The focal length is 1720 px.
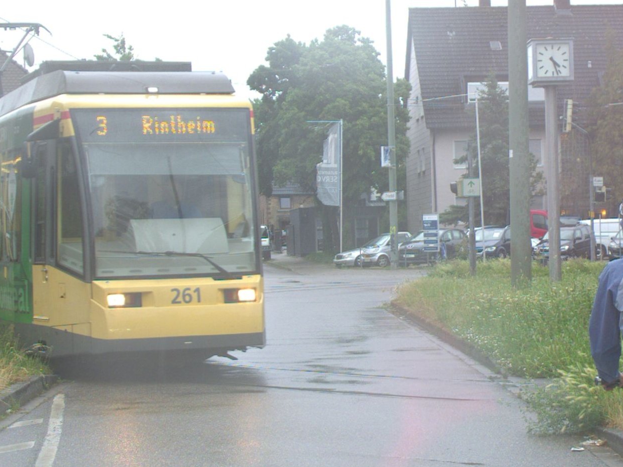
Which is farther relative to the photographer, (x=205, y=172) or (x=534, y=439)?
(x=205, y=172)

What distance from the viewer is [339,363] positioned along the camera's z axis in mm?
19561

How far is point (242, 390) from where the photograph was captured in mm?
16748

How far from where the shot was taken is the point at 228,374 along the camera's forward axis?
18.3 meters

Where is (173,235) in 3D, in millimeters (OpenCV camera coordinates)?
(-1431, 14, 17746)

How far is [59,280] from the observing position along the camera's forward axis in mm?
18003

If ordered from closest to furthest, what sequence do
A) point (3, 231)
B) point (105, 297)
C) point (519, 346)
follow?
1. point (3, 231)
2. point (105, 297)
3. point (519, 346)

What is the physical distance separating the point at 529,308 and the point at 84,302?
622 centimetres

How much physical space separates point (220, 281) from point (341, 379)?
165cm

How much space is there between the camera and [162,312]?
17.2 meters

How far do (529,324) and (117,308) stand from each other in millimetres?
4813

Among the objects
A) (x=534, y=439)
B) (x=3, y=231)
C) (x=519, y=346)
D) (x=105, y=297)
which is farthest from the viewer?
(x=519, y=346)

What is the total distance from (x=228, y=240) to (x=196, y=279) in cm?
58

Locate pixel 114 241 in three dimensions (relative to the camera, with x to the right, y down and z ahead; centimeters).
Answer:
(-218, 9, 1910)

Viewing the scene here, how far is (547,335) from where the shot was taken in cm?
1840

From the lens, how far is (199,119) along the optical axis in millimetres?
18223

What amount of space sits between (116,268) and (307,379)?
2261 millimetres

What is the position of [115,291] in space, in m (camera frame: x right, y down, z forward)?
(-1.96, 0.57, 17.23)

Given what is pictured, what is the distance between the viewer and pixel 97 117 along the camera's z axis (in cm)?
1791

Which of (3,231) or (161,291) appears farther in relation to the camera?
(161,291)

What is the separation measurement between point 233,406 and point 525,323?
549cm

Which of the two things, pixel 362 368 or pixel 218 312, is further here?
pixel 362 368

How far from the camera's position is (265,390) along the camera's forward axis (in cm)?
1626
